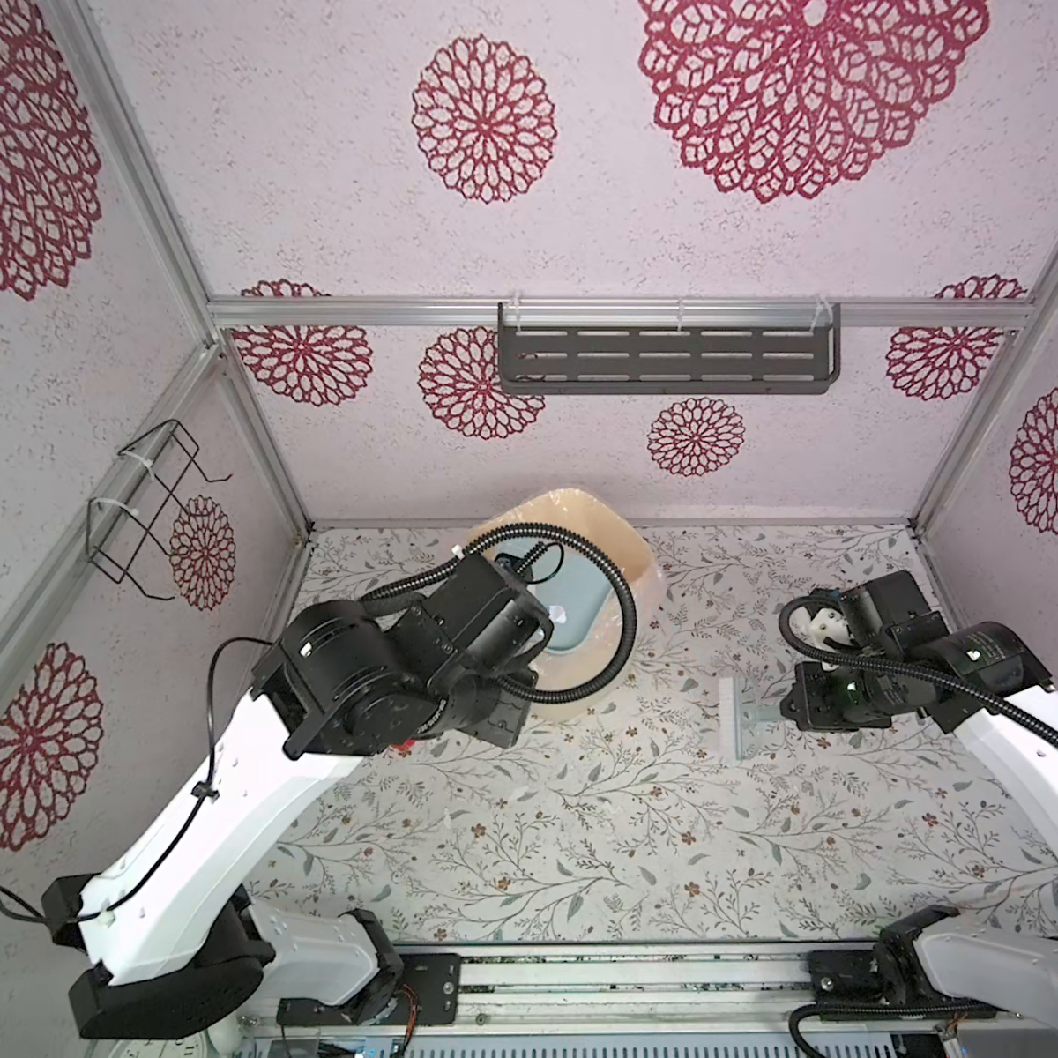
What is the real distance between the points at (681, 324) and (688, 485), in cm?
34.5
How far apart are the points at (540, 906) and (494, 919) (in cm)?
5.9
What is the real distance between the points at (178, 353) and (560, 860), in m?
0.862
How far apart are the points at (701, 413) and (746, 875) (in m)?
0.717
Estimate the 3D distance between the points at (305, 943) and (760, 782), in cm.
61.4
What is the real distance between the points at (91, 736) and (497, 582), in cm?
62.8
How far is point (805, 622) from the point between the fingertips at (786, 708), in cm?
11.1
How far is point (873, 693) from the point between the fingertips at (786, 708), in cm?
16.7
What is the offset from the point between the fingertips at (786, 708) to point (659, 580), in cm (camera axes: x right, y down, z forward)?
-13.4, -14.7, 8.8
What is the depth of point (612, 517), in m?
0.885
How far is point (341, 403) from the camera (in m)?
1.072
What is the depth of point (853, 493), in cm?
124.1
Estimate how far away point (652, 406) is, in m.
1.096
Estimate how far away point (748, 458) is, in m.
1.185
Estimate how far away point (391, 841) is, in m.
0.869
